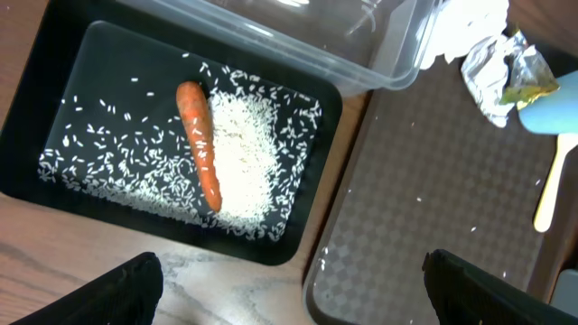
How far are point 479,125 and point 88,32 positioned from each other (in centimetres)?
43.9

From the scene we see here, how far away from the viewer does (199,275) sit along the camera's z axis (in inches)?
12.06

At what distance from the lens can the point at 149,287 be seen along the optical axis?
8.8cm

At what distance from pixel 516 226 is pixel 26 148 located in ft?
1.766

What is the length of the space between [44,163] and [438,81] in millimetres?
426

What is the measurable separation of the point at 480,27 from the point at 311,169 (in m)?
0.236

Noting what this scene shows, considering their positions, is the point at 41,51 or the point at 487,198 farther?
the point at 487,198

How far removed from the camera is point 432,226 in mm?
346

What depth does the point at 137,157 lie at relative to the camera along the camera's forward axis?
291mm

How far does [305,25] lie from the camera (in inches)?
12.50

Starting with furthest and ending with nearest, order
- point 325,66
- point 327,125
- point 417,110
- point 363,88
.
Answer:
point 417,110 → point 327,125 → point 363,88 → point 325,66

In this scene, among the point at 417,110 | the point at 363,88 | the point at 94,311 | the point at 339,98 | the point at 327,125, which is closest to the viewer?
the point at 94,311

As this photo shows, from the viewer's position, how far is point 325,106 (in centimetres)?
31.6

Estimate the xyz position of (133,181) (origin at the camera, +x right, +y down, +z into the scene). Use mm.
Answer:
(-157, 18, 290)

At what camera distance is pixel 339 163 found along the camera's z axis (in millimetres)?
328

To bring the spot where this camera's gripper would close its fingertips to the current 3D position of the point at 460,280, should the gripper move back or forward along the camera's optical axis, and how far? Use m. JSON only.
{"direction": "back", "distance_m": 0.018}

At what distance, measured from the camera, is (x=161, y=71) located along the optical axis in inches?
11.55

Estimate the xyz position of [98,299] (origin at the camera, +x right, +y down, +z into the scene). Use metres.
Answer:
(-0.044, 0.031, 0.066)

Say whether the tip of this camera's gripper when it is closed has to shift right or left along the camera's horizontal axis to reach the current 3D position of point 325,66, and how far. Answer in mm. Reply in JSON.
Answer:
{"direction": "right", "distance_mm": 29}

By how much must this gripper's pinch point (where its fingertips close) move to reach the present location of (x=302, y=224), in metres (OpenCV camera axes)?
(0.013, 0.029, 0.205)

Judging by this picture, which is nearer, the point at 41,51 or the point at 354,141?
the point at 41,51

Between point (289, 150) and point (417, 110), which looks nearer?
point (289, 150)

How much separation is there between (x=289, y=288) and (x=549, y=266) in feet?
1.108

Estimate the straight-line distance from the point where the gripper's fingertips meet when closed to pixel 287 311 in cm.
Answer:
26.2

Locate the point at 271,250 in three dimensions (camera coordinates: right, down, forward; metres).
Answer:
(-0.020, 0.091, 0.306)

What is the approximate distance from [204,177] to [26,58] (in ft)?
0.664

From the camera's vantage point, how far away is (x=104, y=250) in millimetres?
291
